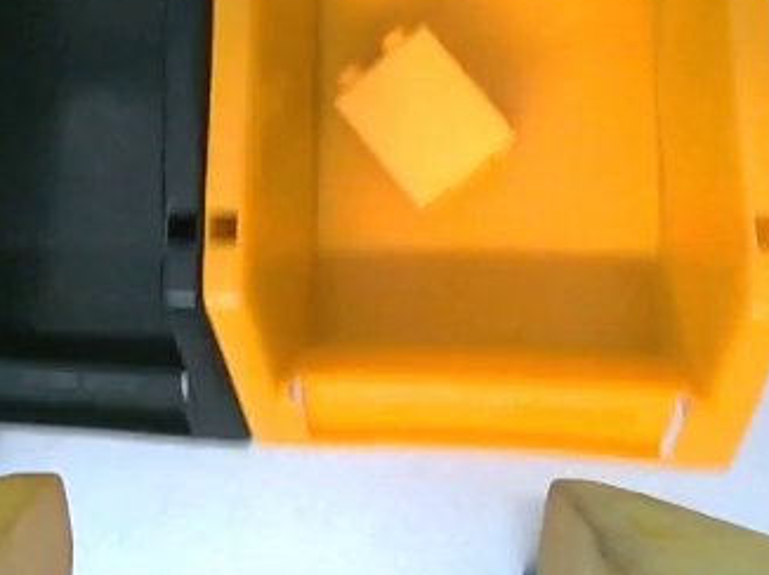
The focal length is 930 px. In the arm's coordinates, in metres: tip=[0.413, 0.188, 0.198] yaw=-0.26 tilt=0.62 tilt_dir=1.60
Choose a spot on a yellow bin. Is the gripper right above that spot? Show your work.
Yellow bin: at (737, 97)
Going straight down, the gripper lands at: (415, 394)
Gap right in the image ≈ 0.070 m
Gap up in the image ≈ 0.065 m
Image right, in the arm's axes = (cos(yaw), sin(yaw)) = (cos(-0.26), sin(-0.26)) = (0.966, -0.257)
Image up, in the arm's axes = (-sin(yaw), cos(yaw)) = (0.257, 0.966)
Move = gap right × image right + gap up × image up = 0.070 × (0.966, -0.257) + 0.065 × (0.257, 0.966) = (0.084, 0.045) m
Target = tip + move = (0.413, 0.188) + (0.084, 0.045) = (0.497, 0.233) m
Length of the move = √(0.084² + 0.045²) = 0.095 m
Lined up (within 0.02 m)? 0.095 ≥ 0.02, so no
